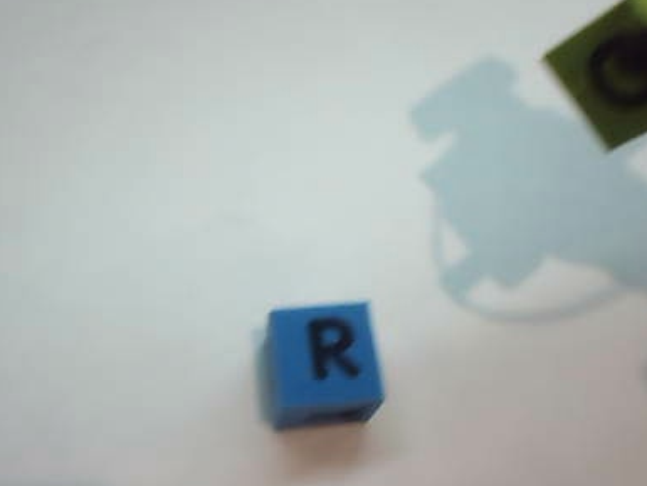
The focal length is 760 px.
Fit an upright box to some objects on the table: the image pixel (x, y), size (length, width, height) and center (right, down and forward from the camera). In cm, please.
- blue cube: [323, 367]; [5.3, 5.2, 4.8]; [-0.4, 6.6, 39.0] cm

